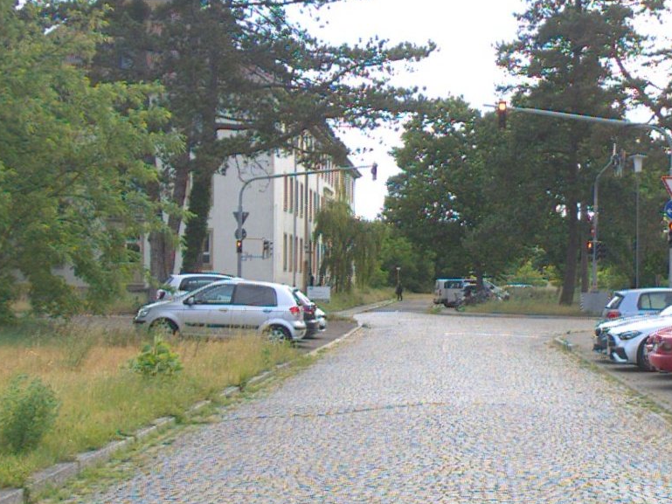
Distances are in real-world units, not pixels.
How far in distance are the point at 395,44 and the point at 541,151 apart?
20175mm

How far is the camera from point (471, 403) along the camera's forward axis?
17.5 meters

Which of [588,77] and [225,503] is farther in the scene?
[588,77]

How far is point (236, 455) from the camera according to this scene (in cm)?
1271

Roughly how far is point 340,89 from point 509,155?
22.3 meters

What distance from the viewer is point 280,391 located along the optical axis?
2012 cm

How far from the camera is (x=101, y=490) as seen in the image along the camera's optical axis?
36.5 ft

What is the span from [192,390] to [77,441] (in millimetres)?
5455

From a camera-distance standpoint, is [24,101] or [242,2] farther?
[242,2]

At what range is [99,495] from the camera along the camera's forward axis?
1088cm

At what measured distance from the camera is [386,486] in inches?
411

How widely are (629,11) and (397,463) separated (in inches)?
2410

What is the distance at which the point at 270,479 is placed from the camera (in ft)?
36.6

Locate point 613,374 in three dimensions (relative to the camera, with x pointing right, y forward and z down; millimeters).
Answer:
(4900, 24654, 2068)

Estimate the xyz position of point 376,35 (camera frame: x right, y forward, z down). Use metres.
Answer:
(1.52, 52.87, -7.69)

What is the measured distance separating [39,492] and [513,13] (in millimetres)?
67896

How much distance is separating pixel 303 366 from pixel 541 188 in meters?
46.8

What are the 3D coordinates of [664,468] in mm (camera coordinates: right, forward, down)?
(2772, 11705, 1747)

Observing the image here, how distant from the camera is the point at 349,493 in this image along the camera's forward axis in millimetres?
10159

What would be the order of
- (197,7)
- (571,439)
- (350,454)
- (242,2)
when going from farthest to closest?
(242,2) → (197,7) → (571,439) → (350,454)

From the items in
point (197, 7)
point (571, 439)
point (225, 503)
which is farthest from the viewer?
point (197, 7)

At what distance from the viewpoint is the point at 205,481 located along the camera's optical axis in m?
11.1

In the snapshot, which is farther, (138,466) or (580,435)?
(580,435)
